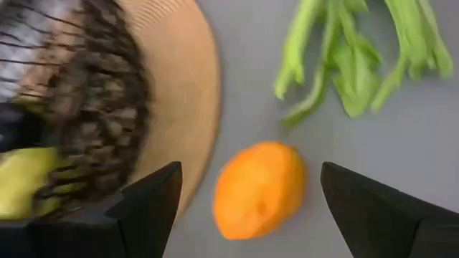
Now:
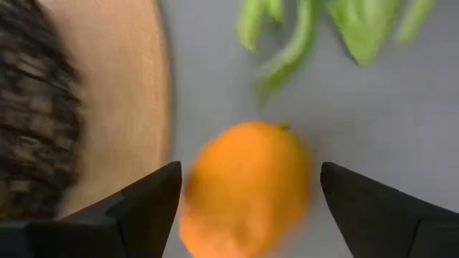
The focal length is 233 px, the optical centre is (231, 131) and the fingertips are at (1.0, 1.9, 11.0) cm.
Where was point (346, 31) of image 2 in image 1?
[343, 97]
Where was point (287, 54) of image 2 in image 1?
[303, 104]
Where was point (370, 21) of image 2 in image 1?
[359, 93]
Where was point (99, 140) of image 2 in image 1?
[156, 144]
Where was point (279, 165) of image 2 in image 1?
[290, 173]
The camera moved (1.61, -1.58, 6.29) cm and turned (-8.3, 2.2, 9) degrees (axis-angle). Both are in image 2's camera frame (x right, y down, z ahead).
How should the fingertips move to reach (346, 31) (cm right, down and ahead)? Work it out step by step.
Match in image 1: (343, 97)
Lens distortion: small
Without the rotation = (343, 97) rotated by (8.3, -2.2, -9) degrees = (327, 46)
Disparity in x = 327 - 346 = -19 px
Pixels from centre = 327 - 231 = 96 px
Depth = (focal length · move right - pixels from centre · move ahead) / disparity = (233 · 1.61 - 96 · 6.29) / (-19) = (375.13 - 603.84) / (-19) = -228.71 / (-19) = 12.0 cm
Right of the camera = (x - centre x) · depth / focal length = (346 - 231) · 12.0 / 233 = 5.9 cm
Down from the camera = (y - centre y) · depth / focal length = (31 - 131) · 12.0 / 233 = -5.2 cm
From the fingertips = (right, down, depth) - fingertips = (5.9, -5.2, 12.0) - (1.0, 1.9, 11.0) = (4.9, -7.1, 1.0) cm
Between the fingers? no
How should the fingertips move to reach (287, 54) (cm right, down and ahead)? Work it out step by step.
Match in image 1: (303, 104)
Lens distortion: small
Without the rotation = (303, 104) rotated by (8.3, -2.2, -9) degrees = (288, 59)
Disparity in y = 59 - 54 = 5 px, too small to triangulate
Depth by eye ≈ 12.4 cm
Right of the camera = (x - centre x) · depth / focal length = (287 - 231) · 12.4 / 233 = 3.0 cm
Down from the camera = (y - centre y) · depth / focal length = (54 - 131) · 12.4 / 233 = -4.1 cm
From the fingertips = (right, down, depth) - fingertips = (3.0, -4.1, 12.4) - (1.0, 1.9, 11.0) = (2.0, -6.0, 1.4) cm
Between the fingers? no
